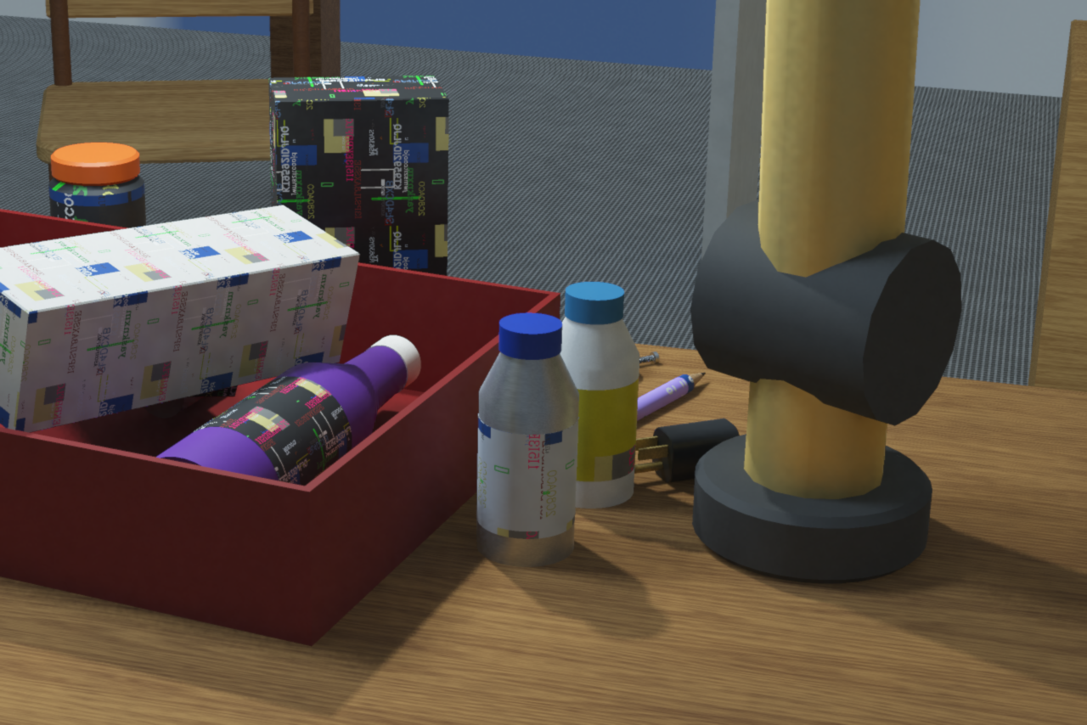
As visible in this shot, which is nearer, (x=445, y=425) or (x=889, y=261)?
(x=889, y=261)

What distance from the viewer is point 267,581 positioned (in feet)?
2.905

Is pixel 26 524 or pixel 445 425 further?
pixel 445 425

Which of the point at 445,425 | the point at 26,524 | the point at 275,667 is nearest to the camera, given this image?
the point at 275,667

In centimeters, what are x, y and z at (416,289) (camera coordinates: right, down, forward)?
(-7.3, -4.2, 115.3)

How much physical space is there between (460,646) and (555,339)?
153 mm

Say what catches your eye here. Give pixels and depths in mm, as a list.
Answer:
- bottle [602,391]: 1011 mm

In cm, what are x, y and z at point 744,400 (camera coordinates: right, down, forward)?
(11.9, 2.2, 118.3)

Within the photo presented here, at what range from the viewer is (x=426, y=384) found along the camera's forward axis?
46.07 inches

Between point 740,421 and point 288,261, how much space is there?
28.5 cm

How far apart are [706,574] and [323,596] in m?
0.191

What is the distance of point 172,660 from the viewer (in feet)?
2.864

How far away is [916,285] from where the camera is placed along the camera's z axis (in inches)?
36.62

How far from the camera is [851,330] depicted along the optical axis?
0.911 m

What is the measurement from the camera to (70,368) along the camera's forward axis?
0.953 metres

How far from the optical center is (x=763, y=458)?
97.5 cm

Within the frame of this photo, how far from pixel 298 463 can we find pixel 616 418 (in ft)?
0.538

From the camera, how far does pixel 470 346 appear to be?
45.34 inches
